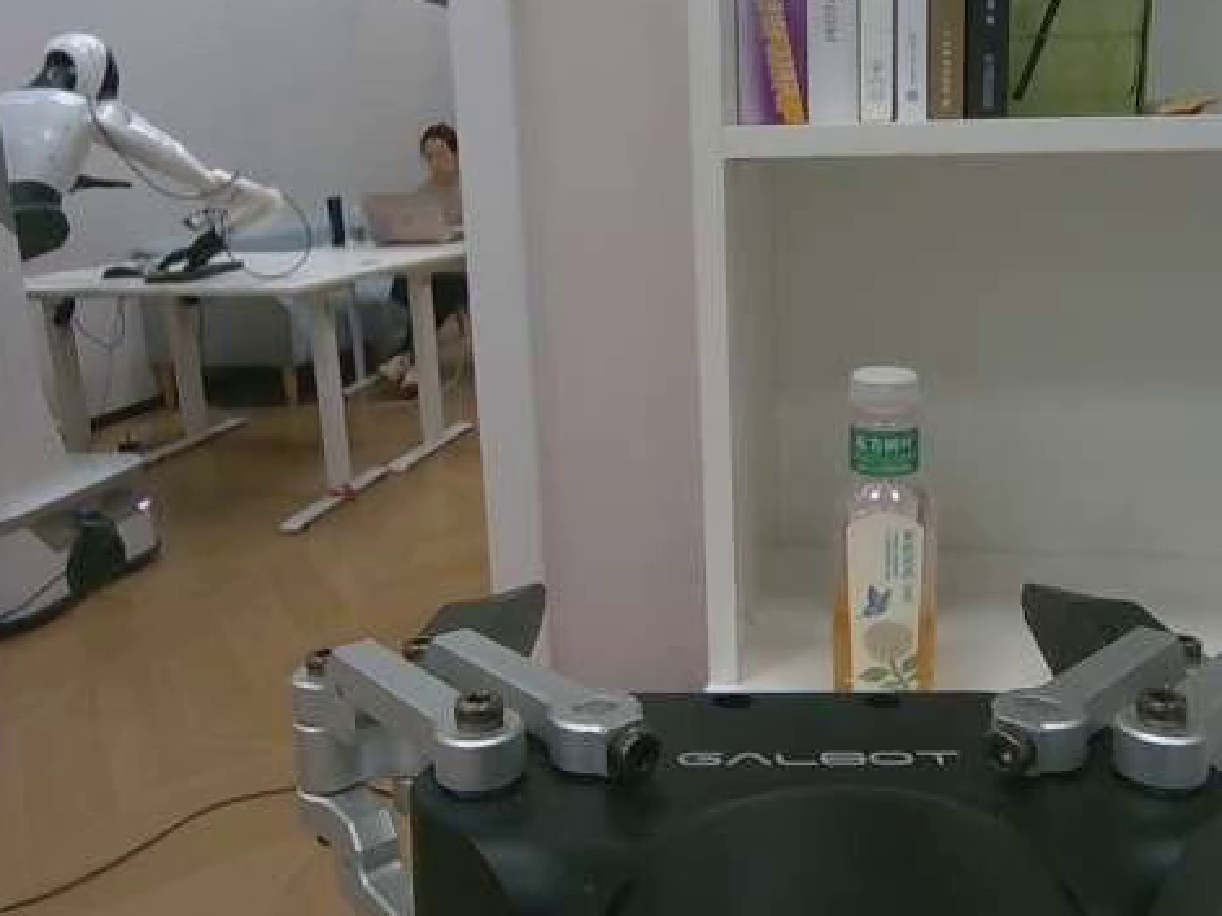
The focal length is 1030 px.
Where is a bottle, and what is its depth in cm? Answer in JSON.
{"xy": [888, 561], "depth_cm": 58.5}
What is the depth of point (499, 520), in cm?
91.5
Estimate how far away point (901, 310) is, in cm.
82.1
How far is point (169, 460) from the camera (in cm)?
367.9
